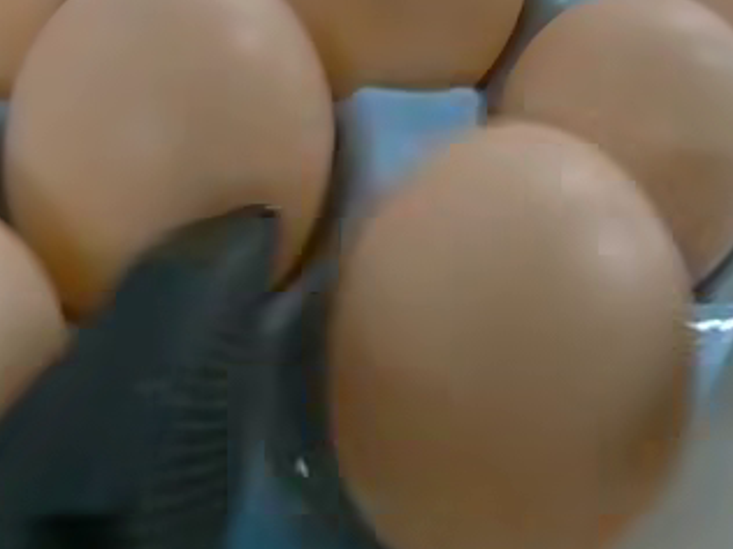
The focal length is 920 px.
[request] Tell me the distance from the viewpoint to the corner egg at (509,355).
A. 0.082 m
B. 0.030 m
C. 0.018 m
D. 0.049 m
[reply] A. 0.082 m
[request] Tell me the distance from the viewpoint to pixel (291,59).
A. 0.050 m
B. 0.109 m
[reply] B. 0.109 m
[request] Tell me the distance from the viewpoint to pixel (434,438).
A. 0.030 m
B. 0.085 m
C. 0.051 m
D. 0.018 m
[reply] B. 0.085 m
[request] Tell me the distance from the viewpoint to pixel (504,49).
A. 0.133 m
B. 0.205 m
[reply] A. 0.133 m
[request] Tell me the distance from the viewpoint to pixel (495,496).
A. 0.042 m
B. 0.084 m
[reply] B. 0.084 m
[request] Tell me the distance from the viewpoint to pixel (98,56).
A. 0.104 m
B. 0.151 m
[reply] A. 0.104 m
